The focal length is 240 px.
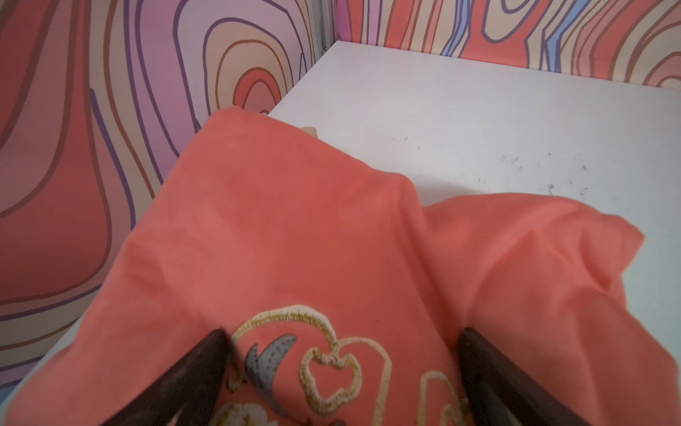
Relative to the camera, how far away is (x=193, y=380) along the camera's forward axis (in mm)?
75

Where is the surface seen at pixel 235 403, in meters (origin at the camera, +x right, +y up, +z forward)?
(-0.038, -0.065, 0.085)

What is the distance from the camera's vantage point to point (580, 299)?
0.099 m

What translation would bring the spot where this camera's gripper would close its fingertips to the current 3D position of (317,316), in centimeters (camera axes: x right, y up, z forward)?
(-0.9, 1.1, 0.0)

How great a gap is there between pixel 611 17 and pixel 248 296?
478 mm

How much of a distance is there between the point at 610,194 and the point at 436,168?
0.144m

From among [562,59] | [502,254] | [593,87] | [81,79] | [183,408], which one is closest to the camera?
[183,408]

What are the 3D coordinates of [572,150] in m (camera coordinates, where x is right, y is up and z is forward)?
(0.227, 0.055, 0.235)

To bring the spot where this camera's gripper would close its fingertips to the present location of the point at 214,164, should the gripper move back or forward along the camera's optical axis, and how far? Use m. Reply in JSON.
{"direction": "forward", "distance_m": 0.027}

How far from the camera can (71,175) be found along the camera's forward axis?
19.1 centimetres

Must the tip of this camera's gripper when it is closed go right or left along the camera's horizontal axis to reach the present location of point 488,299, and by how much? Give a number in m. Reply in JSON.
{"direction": "right", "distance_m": 0.063}

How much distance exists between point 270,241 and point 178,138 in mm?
229

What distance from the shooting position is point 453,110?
281 mm

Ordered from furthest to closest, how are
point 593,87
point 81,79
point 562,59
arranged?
point 562,59 > point 593,87 > point 81,79

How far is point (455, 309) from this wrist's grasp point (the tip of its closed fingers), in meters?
0.050

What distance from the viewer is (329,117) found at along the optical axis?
0.943ft

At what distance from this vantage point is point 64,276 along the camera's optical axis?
205 mm

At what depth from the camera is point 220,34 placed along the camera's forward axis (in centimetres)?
26.6

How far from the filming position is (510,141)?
24.7 centimetres

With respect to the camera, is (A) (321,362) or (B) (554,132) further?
(B) (554,132)

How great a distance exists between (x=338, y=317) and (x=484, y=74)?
359 mm

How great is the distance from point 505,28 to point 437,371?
42.5 cm

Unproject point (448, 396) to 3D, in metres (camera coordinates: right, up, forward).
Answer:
(0.039, -0.063, 0.086)

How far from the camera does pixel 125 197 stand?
231 mm

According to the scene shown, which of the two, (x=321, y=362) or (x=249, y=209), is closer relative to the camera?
(x=321, y=362)

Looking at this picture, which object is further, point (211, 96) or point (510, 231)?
point (211, 96)

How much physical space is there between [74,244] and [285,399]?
0.248 meters
